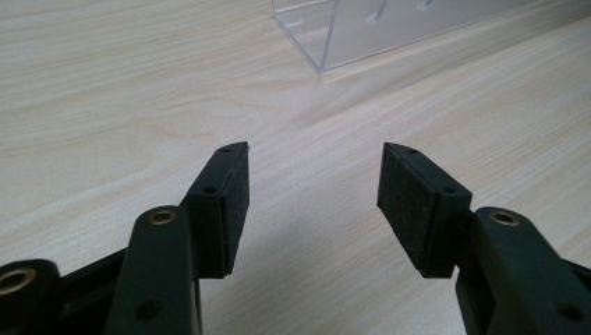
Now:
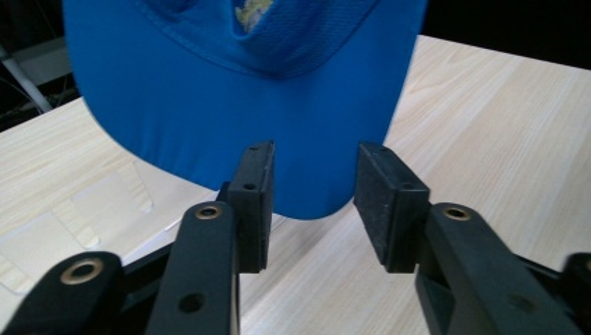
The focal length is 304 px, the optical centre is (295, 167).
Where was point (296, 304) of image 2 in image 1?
[516, 70]
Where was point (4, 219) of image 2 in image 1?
out of view
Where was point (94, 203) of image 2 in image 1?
out of view
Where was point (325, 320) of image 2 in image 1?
[543, 86]
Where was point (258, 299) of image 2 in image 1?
[482, 57]
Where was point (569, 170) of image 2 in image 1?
out of view
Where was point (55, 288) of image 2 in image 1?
on the gripper
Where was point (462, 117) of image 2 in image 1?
out of view
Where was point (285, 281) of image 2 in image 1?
[504, 53]
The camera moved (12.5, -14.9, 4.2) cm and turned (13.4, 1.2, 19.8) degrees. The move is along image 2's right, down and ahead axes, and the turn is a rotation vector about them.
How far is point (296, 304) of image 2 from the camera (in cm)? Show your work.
Same point in image 1: (516, 70)
Lens distortion: small
Corrected for the turn = (516, 70) rotated by (-13.4, -1.2, -19.8) degrees = (461, 82)
Shift in y = 82 - 304 = -222 px
Pixels from centre = 82 - 167 = -85 px
Depth = (focal length * move down - pixels from centre * move ahead) / shift = (304 * (-14.9) - (-85) * 4.2) / (-222) = (-4529.6 - (-357)) / (-222) = -4172.6 / (-222) = 18.8 cm
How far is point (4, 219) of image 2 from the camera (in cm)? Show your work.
Same point in image 1: out of view, so can't triangulate
Estimated depth ≈ 25.6 cm
